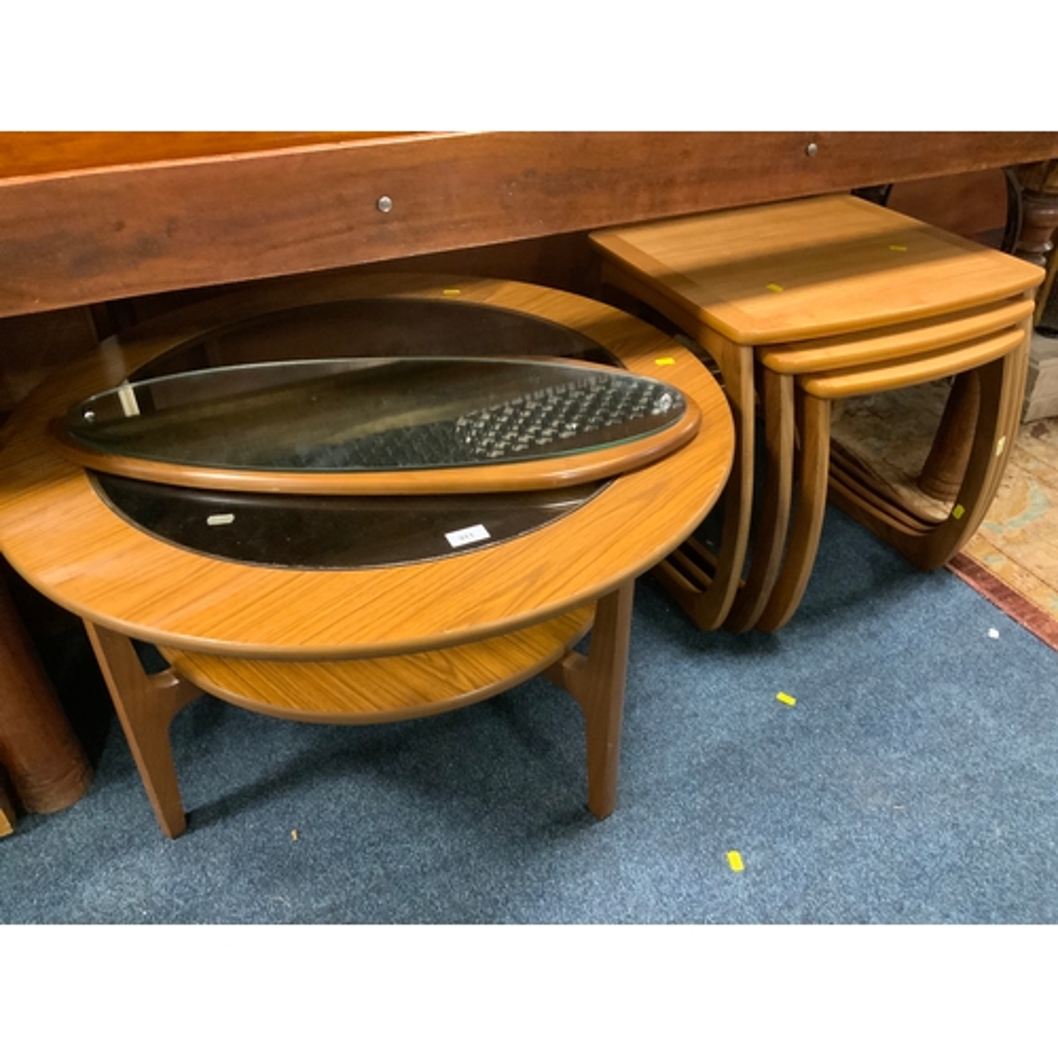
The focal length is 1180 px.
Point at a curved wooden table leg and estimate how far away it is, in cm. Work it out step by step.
Pixel: (737, 506)
Opposite edges: (703, 631), (748, 345)
Span in the image = sqrt((748 - 703)**2 + (631 - 345)**2) = 290 px
Actual span ~ 36.7 cm
Depth = focal length * actual span / span in the image = 1180 * 36.7 / 290 = 149.3 cm
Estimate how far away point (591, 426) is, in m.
1.175
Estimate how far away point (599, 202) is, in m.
1.204
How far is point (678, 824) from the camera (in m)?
1.375
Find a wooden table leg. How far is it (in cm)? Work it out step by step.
Pixel: (803, 513)
Opposite edges: (777, 629), (822, 400)
Span in the image = sqrt((822 - 777)**2 + (629 - 400)**2) = 233 px
Actual span ~ 28.5 cm
Depth = focal length * actual span / span in the image = 1180 * 28.5 / 233 = 144.3 cm
